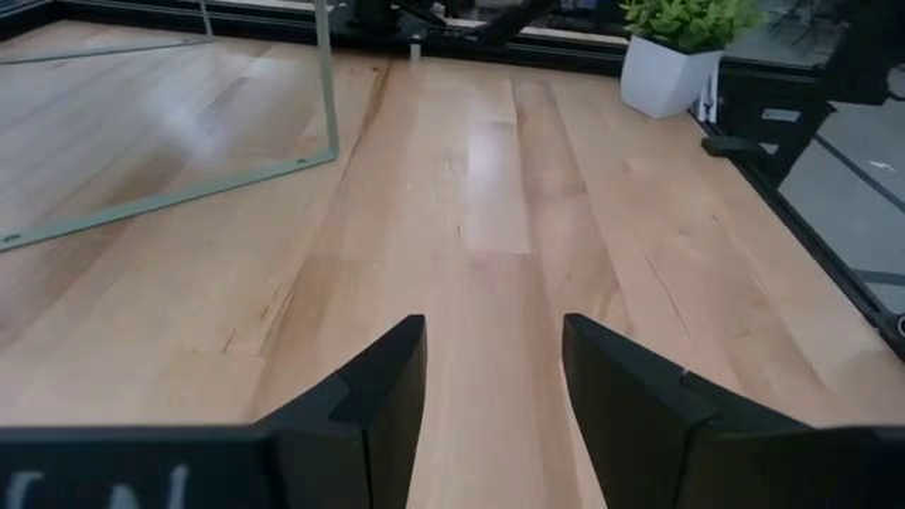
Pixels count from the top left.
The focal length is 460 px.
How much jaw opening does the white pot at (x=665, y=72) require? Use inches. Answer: approximately 3.2in
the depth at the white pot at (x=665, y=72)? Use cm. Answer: approximately 43.7cm
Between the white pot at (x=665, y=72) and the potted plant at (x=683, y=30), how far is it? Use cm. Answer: approximately 3.9cm
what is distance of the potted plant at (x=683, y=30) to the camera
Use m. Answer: approximately 0.411m
